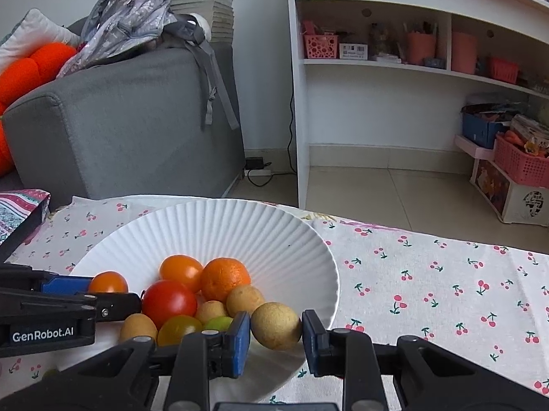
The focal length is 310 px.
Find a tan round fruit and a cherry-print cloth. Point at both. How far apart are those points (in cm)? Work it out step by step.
Tan round fruit: pixel (274, 323), depth: about 13.3 cm
Cherry-print cloth: pixel (527, 316), depth: about 19.2 cm
Offset in the image plane: about 21.4 cm
Depth offset = 19.2 - 13.3 = 5.9 cm
Total distance = sqrt(offset in the image plane^2 + depth offset^2) = sqrt(21.4^2 + 5.9^2) = 22.2 cm
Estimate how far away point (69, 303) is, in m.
0.122
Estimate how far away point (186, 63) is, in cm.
61.3
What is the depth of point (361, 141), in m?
1.161
